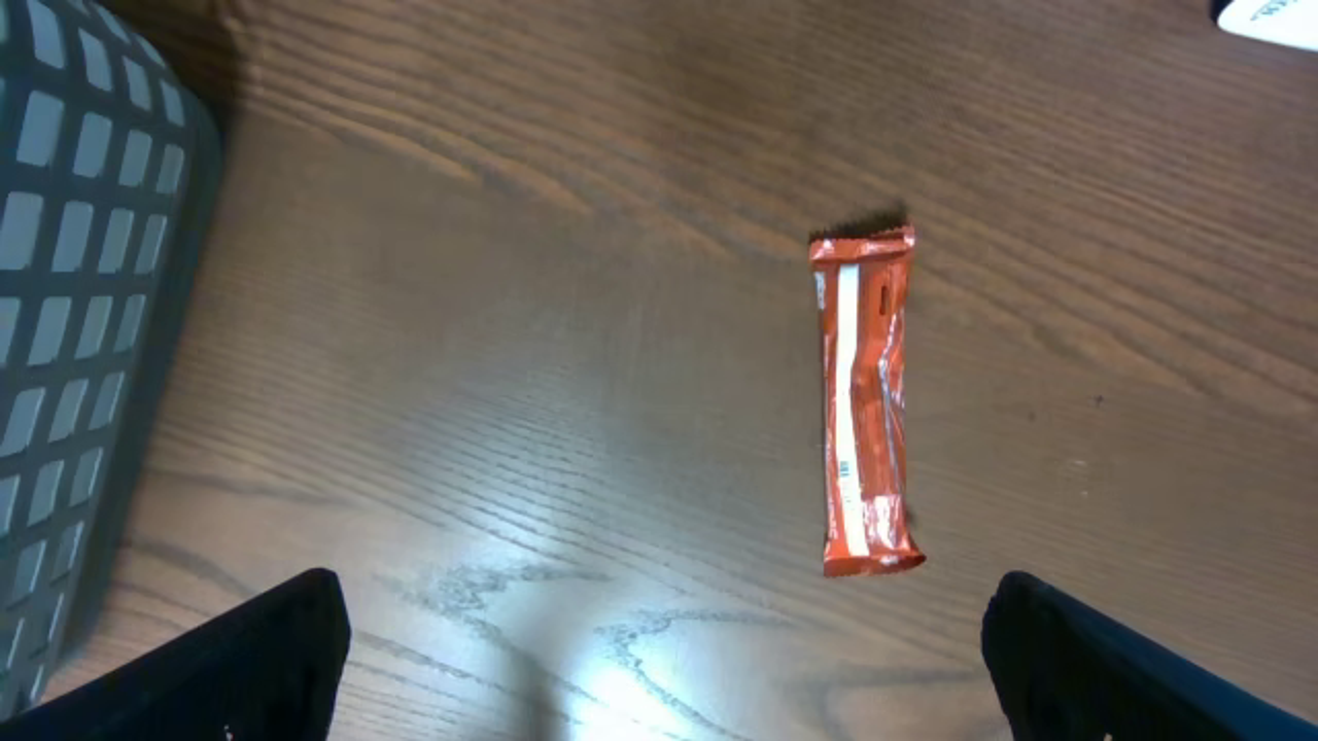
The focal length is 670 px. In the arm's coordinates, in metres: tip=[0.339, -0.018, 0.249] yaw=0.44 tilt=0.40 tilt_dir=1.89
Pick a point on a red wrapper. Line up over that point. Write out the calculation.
Red wrapper: pixel (861, 266)
Going straight down, the gripper lands at: (636, 404)
Error right in the image ≈ 0.114 m
Error up in the image ≈ 0.073 m
Image right, in the arm's axes = (cos(yaw), sin(yaw)) = (cos(0.44), sin(0.44)) = (0.905, 0.426)
Image up, in the arm's axes = (-sin(yaw), cos(yaw)) = (-0.426, 0.905)
Move = error right × image right + error up × image up = 0.114 × (0.905, 0.426) + 0.073 × (-0.426, 0.905) = (0.072, 0.115) m
Target = tip + move = (0.339, -0.018) + (0.072, 0.115) = (0.411, 0.097) m
Length of the move = √(0.072² + 0.115²) = 0.136 m
Lined up to begin with (within 0.02 m)? 0.136 ≥ 0.02, so no
